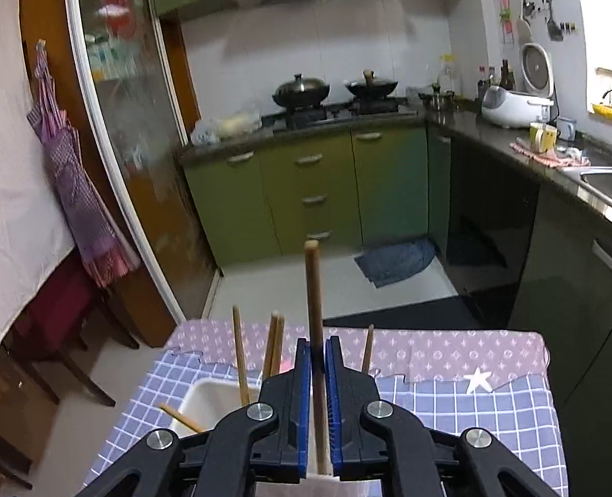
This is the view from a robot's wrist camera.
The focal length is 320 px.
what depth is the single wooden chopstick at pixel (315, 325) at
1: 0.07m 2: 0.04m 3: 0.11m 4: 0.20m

3

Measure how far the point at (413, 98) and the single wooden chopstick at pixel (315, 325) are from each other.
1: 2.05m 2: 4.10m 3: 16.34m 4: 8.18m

1

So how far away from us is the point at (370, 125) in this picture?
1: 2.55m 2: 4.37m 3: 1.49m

3

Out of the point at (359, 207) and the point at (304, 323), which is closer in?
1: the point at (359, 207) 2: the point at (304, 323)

2

